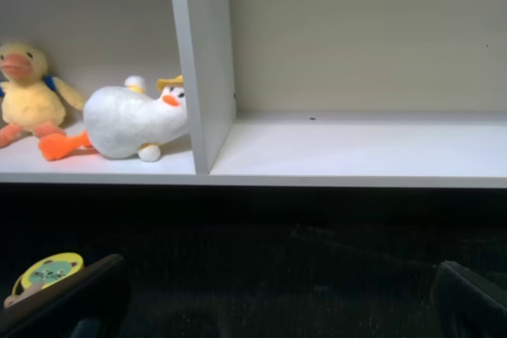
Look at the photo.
Question: If the white plush duck @ (x=132, y=122) drifted to the left in the image, would it gain clearance from the yellow plush duck @ (x=34, y=112)?
Answer: no

Question: Would the yellow plush duck @ (x=34, y=112) appear on the left or right if this photo were shown mirrored?
Answer: right

Question: If the left and right halves of the photo were swapped, would the white plush duck @ (x=132, y=122) end up in the right half?
Answer: yes

